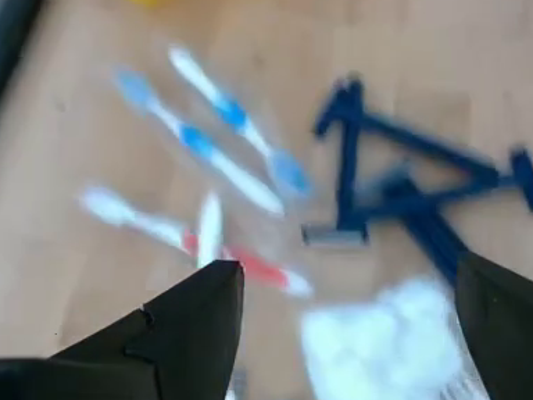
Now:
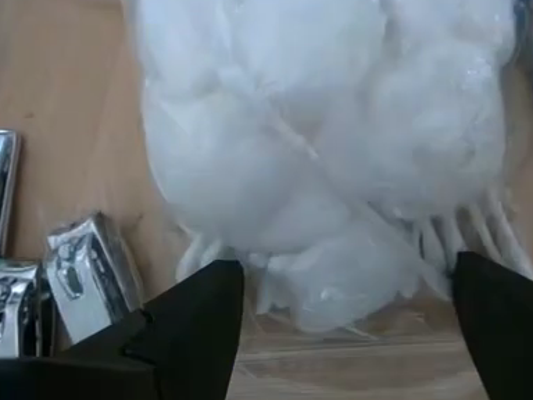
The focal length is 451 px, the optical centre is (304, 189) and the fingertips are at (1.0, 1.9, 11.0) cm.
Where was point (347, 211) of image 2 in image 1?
[405, 396]
